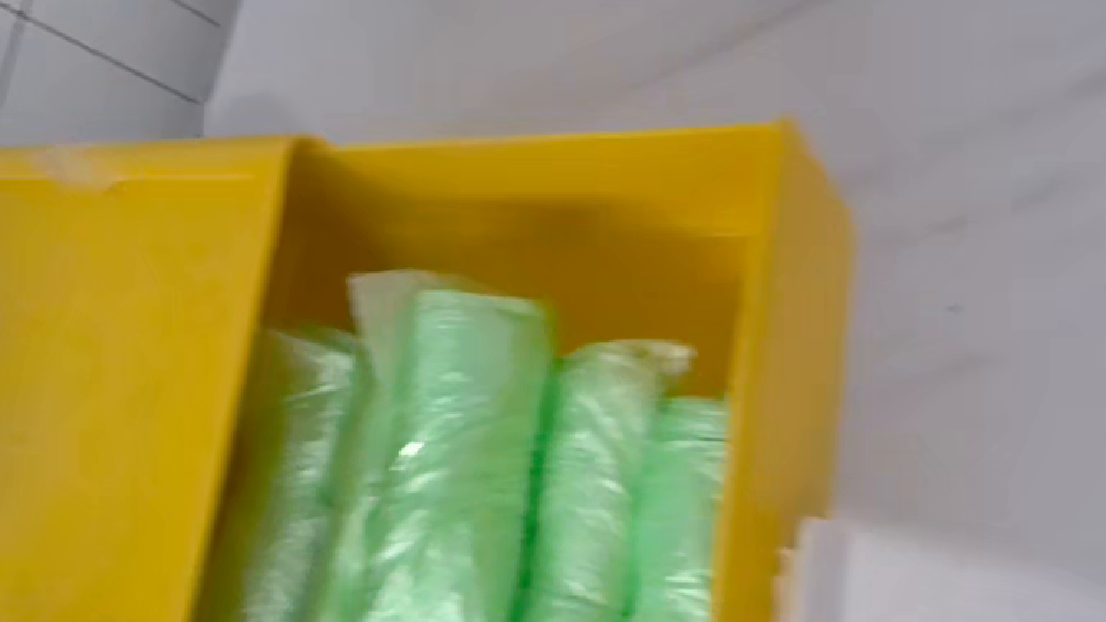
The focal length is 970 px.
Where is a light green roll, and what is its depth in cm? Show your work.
Position in the image: (612, 377)
Edge pixels: (527, 566), (629, 589)
Apparent span = sqrt((629 - 527)^2 + (589 - 566)^2) = 105 px
Real span ≈ 2.5 cm
Depth = focal length * real span / apparent span = 970 * 2.5 / 105 = 23.1 cm
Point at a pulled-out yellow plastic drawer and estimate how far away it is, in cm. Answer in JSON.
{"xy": [104, 269], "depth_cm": 30.1}
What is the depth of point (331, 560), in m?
0.259
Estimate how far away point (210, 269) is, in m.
0.273
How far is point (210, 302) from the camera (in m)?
0.270
